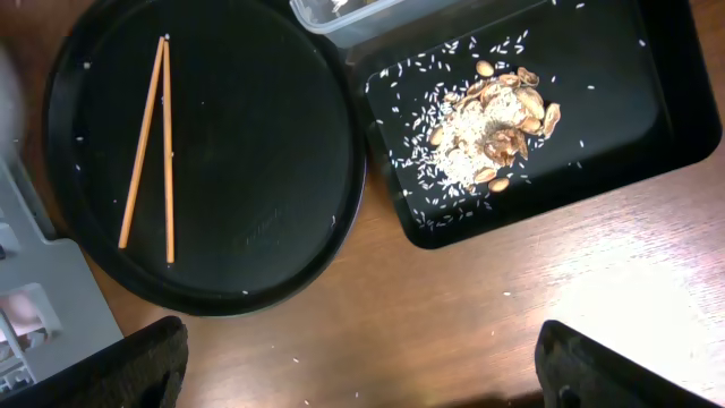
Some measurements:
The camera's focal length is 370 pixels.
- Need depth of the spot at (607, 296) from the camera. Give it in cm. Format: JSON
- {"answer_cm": 36.7}
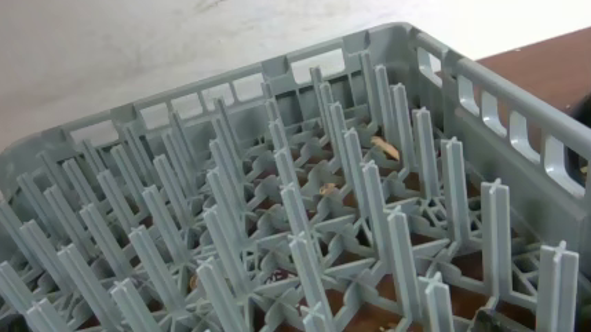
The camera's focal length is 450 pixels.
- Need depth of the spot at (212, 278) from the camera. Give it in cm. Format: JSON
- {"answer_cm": 24.6}
